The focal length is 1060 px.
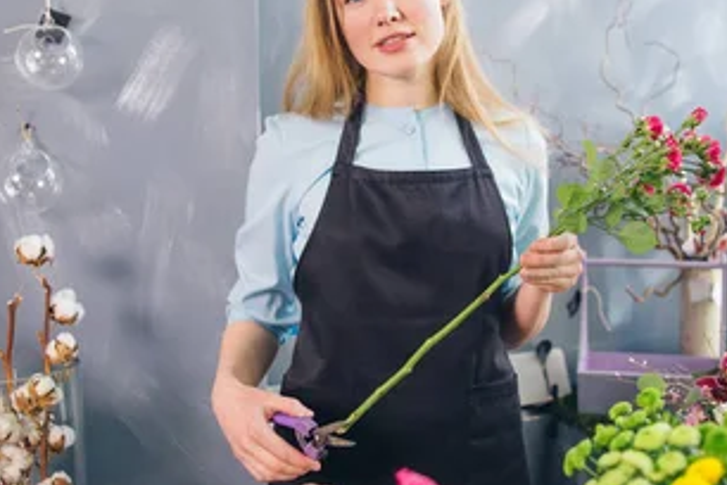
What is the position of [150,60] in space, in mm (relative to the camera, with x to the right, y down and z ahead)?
(-420, -361, 2121)

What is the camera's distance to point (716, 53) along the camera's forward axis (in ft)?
8.34

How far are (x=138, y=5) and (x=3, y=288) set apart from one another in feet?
2.02

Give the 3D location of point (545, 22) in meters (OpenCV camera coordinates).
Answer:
(0.43, -0.51, 2.44)

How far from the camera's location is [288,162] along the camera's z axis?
5.95 ft

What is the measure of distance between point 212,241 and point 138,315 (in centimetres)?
21

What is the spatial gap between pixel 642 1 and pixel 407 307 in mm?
1181

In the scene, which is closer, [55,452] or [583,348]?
[55,452]

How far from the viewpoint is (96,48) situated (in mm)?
2109

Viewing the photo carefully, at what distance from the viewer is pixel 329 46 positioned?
182cm

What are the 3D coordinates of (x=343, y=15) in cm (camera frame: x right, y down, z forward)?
(-3, -38, 176)

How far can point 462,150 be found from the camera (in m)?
1.82

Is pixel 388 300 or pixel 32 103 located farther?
pixel 32 103

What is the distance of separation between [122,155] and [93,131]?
0.23 feet

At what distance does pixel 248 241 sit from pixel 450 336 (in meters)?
0.38

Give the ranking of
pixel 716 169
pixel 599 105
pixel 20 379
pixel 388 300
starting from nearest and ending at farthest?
pixel 716 169 → pixel 388 300 → pixel 20 379 → pixel 599 105

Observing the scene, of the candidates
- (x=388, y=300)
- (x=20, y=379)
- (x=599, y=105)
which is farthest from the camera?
(x=599, y=105)

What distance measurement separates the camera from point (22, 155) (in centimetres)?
204

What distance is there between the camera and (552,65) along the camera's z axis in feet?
8.07

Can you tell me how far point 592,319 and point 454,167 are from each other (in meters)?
0.88

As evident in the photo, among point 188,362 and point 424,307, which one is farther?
point 188,362

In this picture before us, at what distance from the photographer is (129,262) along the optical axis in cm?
216

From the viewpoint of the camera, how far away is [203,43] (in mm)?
2123
